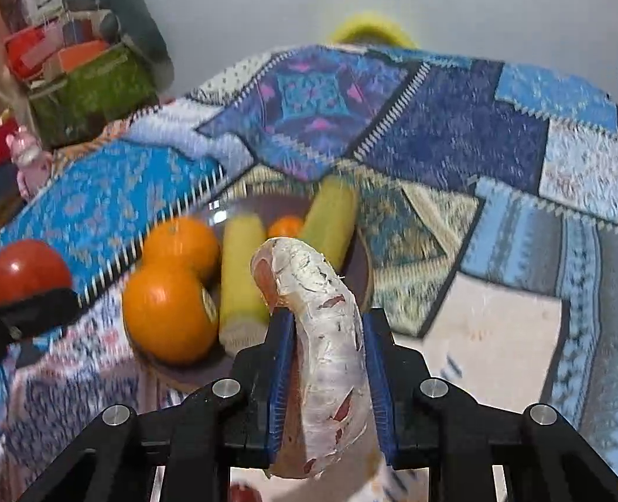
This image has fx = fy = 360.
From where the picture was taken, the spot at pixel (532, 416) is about 0.065 m away.
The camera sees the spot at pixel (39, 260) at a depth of 0.131 m.
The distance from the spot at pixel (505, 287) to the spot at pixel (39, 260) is 0.297 m.
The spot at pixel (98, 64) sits 1.127 m from the camera.
